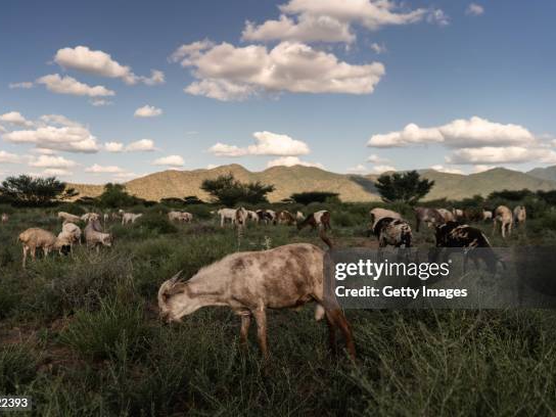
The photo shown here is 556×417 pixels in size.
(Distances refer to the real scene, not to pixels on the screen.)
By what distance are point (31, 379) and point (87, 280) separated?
2.78 metres

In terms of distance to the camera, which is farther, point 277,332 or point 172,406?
point 277,332

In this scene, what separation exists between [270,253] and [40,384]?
8.72ft

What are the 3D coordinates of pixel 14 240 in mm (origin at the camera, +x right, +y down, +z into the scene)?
(-10627, 1305, 15030)

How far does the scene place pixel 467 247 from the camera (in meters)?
7.91

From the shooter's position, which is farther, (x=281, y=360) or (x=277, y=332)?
(x=277, y=332)

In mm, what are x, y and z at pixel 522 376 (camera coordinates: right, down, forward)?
(1695, 1166, 2687)

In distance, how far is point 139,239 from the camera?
16.7 meters

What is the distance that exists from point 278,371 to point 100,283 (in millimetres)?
4134

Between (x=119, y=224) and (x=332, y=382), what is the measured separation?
2321cm

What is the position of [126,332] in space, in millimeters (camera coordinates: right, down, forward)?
(-1822, 1491, 4505)

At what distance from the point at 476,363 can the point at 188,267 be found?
6.11 m

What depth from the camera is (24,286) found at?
26.0ft

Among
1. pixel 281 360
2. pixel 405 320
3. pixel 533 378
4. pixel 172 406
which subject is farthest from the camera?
pixel 405 320

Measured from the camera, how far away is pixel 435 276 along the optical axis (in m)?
7.39

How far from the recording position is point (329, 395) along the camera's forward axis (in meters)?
3.46

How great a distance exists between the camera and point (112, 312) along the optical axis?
459cm

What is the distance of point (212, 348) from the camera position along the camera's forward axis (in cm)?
418

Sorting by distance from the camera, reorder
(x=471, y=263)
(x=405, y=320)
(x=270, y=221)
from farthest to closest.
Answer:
(x=270, y=221) > (x=471, y=263) > (x=405, y=320)

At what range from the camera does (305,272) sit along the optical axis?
4300 millimetres

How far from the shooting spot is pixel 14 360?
12.6 ft

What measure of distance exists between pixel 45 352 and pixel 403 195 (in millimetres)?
56916
